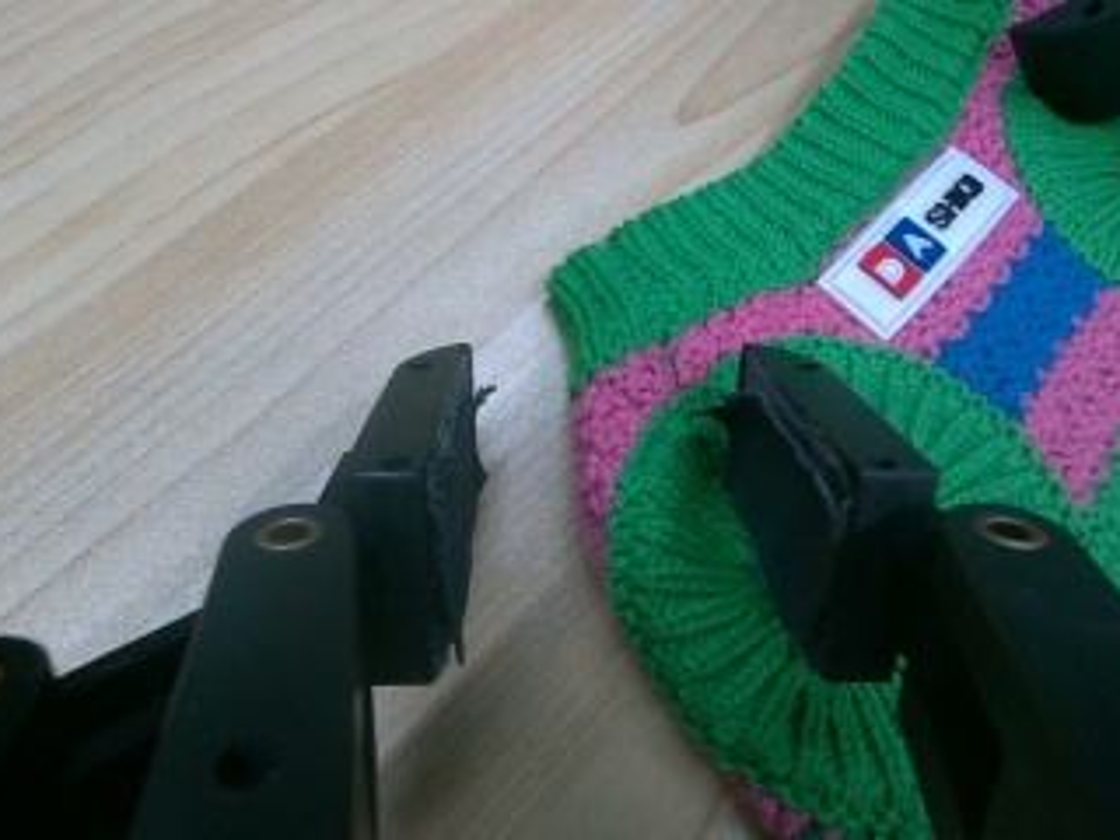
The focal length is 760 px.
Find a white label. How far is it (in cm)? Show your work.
Pixel: (932, 229)
Opposite edges: (886, 211), (953, 272)
Apparent span = sqrt((953 - 886)^2 + (272 - 211)^2) = 91 px
Physical span: about 1.5 cm
Depth = focal length * physical span / apparent span = 760 * 1.5 / 91 = 12.5 cm
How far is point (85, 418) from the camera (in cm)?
11.1
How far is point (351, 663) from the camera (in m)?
0.056
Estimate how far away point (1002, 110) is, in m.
0.136
